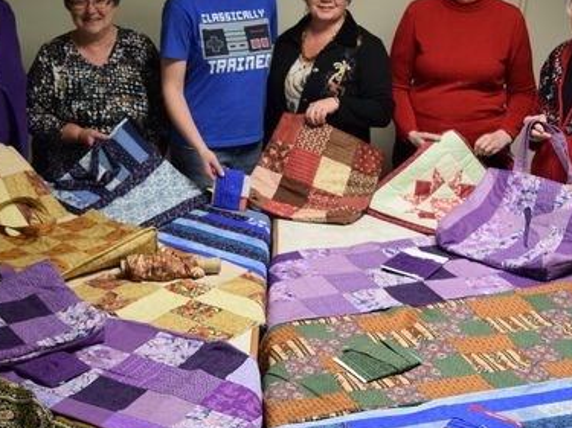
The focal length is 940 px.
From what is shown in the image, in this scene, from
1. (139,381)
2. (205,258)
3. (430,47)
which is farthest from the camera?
(430,47)

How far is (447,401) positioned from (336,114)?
1.29 meters

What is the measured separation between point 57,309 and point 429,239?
3.86ft

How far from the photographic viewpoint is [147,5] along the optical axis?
3692mm

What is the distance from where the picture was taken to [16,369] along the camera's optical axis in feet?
6.45

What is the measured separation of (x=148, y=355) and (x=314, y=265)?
702 millimetres

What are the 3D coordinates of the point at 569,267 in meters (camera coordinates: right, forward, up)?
(0.76, 2.56, -0.15)

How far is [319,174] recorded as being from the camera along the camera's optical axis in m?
3.02

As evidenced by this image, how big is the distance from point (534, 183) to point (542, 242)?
0.57ft

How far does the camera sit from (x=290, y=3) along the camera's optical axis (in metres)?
3.72

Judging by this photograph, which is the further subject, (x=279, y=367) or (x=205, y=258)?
(x=205, y=258)

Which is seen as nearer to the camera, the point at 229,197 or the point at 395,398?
the point at 395,398

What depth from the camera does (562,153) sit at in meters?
2.61

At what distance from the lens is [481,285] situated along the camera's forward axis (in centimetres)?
252

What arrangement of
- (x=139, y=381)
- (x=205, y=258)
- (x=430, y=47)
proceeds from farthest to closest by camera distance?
(x=430, y=47) → (x=205, y=258) → (x=139, y=381)

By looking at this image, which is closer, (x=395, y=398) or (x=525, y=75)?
(x=395, y=398)

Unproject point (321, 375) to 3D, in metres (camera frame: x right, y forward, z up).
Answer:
(0.08, 2.02, -0.35)

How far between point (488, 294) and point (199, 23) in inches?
48.2

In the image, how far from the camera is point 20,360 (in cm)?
197

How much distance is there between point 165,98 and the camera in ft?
9.78

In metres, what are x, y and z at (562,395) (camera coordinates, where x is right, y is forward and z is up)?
(0.58, 1.98, -0.38)

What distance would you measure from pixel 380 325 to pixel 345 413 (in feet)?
1.29

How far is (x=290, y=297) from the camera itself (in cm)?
242
